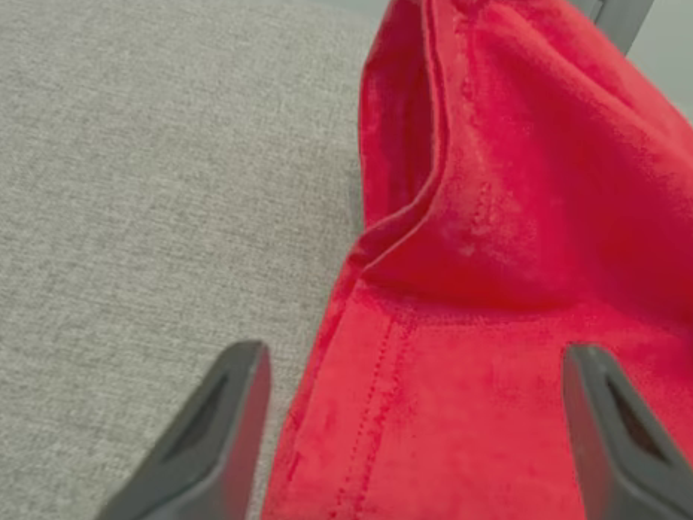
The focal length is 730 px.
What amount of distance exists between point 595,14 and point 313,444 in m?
0.57

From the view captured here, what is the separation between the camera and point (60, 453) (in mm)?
147

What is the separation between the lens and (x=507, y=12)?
0.579 ft

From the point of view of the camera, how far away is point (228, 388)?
0.09 m

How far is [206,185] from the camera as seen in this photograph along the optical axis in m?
0.22

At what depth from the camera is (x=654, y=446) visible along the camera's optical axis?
0.265 ft

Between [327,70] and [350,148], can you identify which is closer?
[350,148]

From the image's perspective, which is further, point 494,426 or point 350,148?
point 350,148

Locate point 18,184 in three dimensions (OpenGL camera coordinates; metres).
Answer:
(-0.087, 0.020, -0.202)

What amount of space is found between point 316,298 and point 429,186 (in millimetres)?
44

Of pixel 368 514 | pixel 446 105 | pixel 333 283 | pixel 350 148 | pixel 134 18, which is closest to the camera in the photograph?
pixel 368 514

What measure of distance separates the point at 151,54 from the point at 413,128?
120 millimetres

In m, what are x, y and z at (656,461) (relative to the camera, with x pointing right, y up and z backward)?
(0.035, -0.023, -0.078)

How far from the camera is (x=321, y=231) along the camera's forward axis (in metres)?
0.21

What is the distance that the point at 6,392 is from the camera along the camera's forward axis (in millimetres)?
155

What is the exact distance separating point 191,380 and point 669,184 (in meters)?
0.12

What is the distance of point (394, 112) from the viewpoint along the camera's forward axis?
196mm

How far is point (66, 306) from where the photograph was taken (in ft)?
0.57

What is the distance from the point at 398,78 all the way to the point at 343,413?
0.09 metres

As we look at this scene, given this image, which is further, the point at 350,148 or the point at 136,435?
the point at 350,148

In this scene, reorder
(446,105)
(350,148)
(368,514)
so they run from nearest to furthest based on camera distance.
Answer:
(368,514), (446,105), (350,148)

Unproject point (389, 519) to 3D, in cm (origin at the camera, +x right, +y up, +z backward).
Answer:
(0.9, -5.4, -14.6)

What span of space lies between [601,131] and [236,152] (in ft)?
0.36
